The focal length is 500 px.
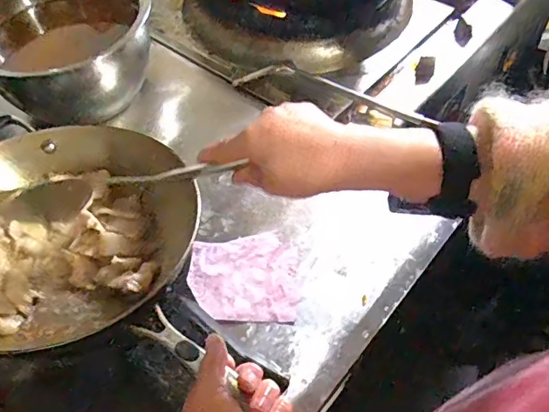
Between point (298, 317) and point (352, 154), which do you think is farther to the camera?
point (298, 317)

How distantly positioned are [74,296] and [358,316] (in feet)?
1.17

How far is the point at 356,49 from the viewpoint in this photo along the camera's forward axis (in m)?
1.03

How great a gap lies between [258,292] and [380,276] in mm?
172

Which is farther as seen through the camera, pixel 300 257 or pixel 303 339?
pixel 300 257

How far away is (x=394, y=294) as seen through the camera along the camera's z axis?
2.248 feet

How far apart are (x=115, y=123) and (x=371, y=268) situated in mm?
510

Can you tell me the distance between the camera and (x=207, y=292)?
693 millimetres

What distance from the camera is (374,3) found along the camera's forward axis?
39.53 inches

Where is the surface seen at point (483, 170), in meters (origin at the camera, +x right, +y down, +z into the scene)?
(0.150, -0.025, 0.358)

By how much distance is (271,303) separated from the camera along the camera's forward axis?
68.4 cm

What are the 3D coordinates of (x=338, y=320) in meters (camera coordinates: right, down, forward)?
(0.085, 0.153, 0.665)

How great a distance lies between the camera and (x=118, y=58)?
87.0 centimetres

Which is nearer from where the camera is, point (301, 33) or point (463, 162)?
point (463, 162)

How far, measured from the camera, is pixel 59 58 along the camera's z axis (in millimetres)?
953

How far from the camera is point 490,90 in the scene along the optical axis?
1054mm

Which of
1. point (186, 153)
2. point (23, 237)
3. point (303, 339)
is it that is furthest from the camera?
point (186, 153)

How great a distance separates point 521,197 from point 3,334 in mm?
523

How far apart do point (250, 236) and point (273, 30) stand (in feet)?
1.74

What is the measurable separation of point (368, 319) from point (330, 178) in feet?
1.08

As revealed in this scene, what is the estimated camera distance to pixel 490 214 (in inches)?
14.46

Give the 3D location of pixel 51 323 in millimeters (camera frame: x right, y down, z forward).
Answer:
(-250, 132, 567)

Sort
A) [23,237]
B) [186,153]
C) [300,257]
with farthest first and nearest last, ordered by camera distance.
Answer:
[186,153], [300,257], [23,237]
